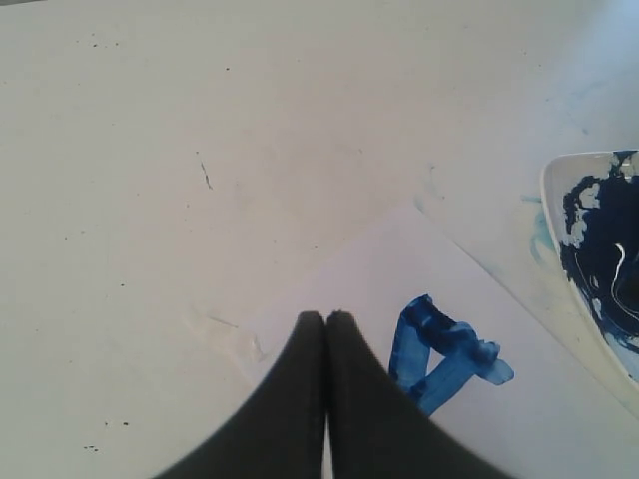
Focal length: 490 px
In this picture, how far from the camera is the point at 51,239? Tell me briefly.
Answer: 40.9 cm from the camera.
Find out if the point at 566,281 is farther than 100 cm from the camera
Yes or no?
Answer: no
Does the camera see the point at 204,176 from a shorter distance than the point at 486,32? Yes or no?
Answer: yes
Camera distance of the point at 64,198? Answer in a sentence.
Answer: It's 43.0 cm away.
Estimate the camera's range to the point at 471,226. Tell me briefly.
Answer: Maybe 46.4 cm.
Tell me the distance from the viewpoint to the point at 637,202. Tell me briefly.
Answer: Close to 49.3 cm.
